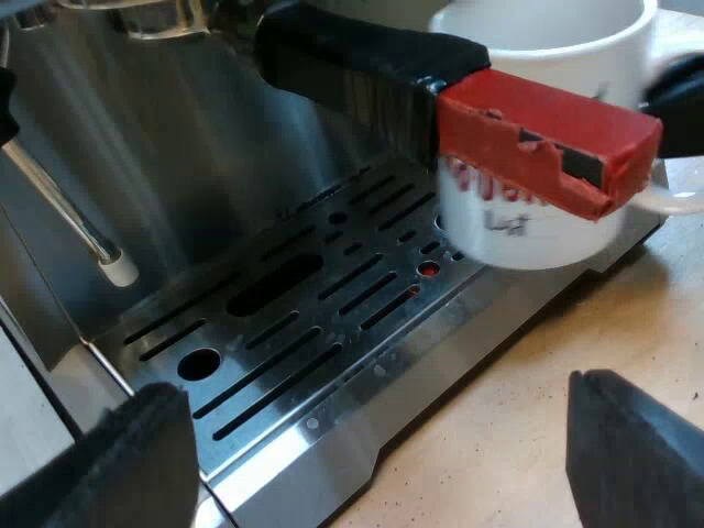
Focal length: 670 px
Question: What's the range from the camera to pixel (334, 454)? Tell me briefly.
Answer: Maybe 27.0 cm.

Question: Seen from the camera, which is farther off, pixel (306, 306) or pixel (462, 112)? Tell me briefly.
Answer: That's pixel (306, 306).

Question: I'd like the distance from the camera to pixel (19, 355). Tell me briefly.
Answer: It's roughly 32.5 cm from the lens.

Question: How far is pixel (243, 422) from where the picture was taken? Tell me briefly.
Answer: It's about 27.1 cm away.

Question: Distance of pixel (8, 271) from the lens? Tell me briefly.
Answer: That's 28.4 cm.

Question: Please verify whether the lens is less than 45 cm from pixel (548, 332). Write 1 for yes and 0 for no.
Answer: 1

